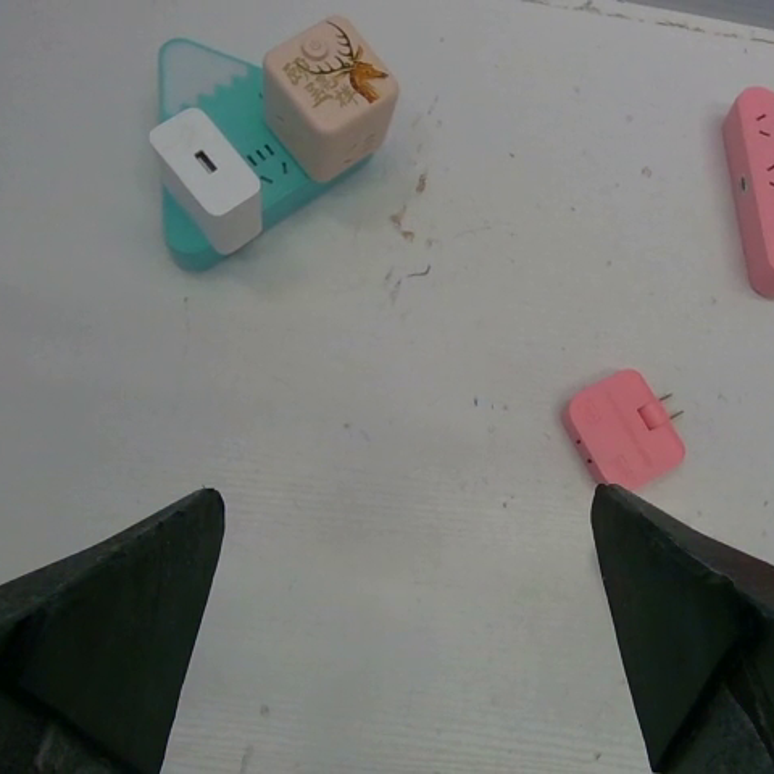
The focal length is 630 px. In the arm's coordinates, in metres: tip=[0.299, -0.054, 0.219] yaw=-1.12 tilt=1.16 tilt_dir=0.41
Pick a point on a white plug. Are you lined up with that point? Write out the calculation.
White plug: at (205, 176)
Going straight down, the gripper lands at: (386, 556)
Gap right in the picture: about -0.096 m
Gap up in the picture: about 0.173 m
Picture right, in the arm's axes = (cos(yaw), sin(yaw)) = (cos(-1.12), sin(-1.12)) = (0.436, -0.900)
Picture up, in the arm's axes = (-sin(yaw), cos(yaw)) = (0.900, 0.436)
Move = gap right * picture right + gap up * picture up = -0.096 * (0.436, -0.900) + 0.173 * (0.900, 0.436) = (0.114, 0.162) m
Target = tip + move = (0.299, -0.054) + (0.114, 0.162) = (0.413, 0.108) m
Length of the move = sqrt(0.114^2 + 0.162^2) = 0.198 m
Lined up (within 0.02 m)? 0.198 >= 0.02, so no
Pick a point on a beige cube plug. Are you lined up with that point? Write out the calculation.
Beige cube plug: at (331, 92)
Going straight down, the gripper lands at: (386, 556)
Gap right in the picture: about -0.038 m
Gap up in the picture: about 0.227 m
Picture right, in the arm's axes = (cos(yaw), sin(yaw)) = (cos(-1.12), sin(-1.12)) = (0.436, -0.900)
Picture up, in the arm's axes = (-sin(yaw), cos(yaw)) = (0.900, 0.436)
Move = gap right * picture right + gap up * picture up = -0.038 * (0.436, -0.900) + 0.227 * (0.900, 0.436) = (0.188, 0.133) m
Target = tip + move = (0.299, -0.054) + (0.188, 0.133) = (0.487, 0.079) m
Length of the move = sqrt(0.188^2 + 0.133^2) = 0.230 m
Lined up (within 0.02 m)? 0.230 >= 0.02, so no
